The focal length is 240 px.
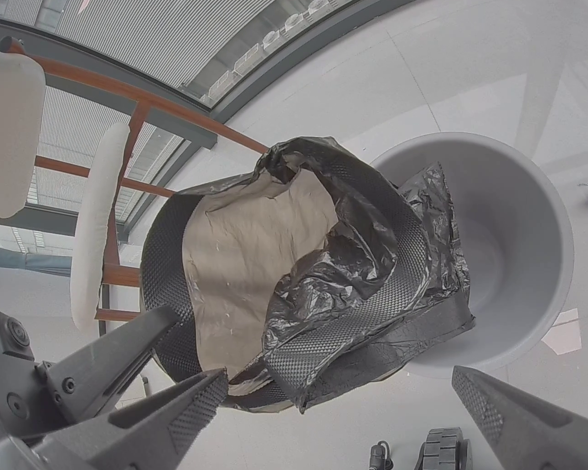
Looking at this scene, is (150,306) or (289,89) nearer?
(150,306)

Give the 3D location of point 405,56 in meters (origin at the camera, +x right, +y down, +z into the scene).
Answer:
(0.256, -0.457, 0.472)

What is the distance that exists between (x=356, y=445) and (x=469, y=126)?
67.7 centimetres

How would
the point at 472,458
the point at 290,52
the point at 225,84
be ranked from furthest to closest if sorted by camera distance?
the point at 225,84 → the point at 290,52 → the point at 472,458

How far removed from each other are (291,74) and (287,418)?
1.03 m

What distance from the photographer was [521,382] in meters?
0.21

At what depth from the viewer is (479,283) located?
29.9cm

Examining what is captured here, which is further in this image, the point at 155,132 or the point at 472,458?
the point at 155,132

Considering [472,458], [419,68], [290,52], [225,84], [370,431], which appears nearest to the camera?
[472,458]

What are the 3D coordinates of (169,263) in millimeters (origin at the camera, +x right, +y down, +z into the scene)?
(-68, 14, 124)

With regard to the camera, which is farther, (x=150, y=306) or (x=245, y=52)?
(x=245, y=52)

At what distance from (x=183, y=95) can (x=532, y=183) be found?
1.10 meters

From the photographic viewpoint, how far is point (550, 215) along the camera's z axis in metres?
0.12

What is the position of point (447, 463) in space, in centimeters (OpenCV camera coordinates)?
(19.4, 31.0, 18.6)

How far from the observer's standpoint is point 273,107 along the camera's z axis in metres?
0.77

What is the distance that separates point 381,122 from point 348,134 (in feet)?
0.28

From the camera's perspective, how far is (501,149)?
15.7 cm

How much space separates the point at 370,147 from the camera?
48.8 centimetres

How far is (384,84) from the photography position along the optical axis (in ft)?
1.63

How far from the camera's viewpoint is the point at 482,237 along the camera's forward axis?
302mm

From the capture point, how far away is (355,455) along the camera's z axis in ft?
1.16

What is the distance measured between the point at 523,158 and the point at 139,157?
1519 millimetres

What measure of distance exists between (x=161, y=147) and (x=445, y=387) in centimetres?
145.3
